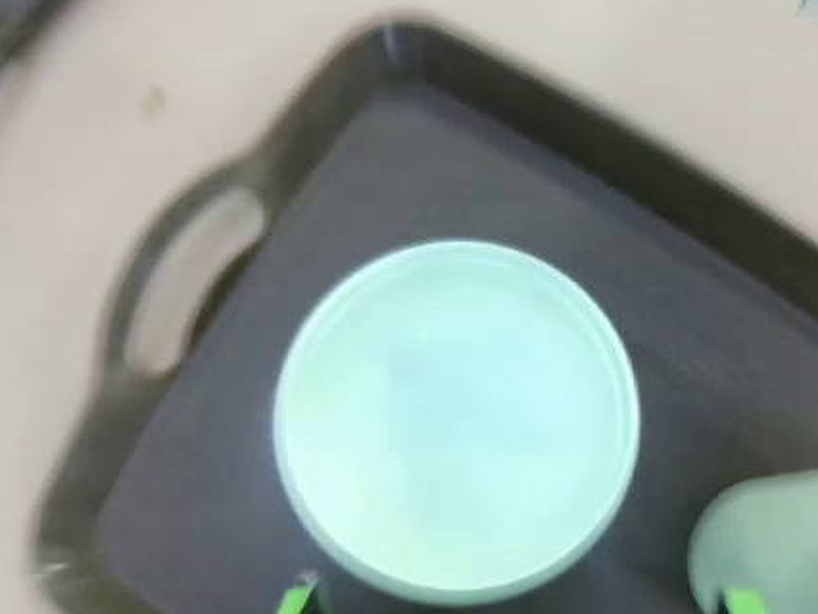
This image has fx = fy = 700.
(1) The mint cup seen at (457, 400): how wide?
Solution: Something like 115 mm.
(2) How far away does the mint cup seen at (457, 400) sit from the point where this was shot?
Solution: 238 mm from the camera.
